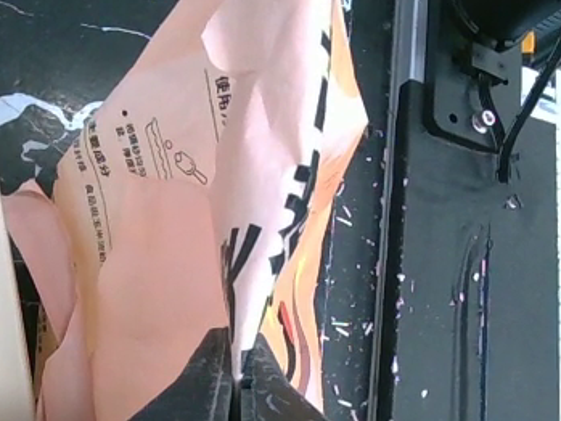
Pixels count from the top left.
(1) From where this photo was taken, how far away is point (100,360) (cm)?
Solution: 18.2 centimetres.
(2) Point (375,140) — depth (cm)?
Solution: 39.1 centimetres.
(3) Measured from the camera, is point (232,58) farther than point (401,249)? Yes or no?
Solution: No.
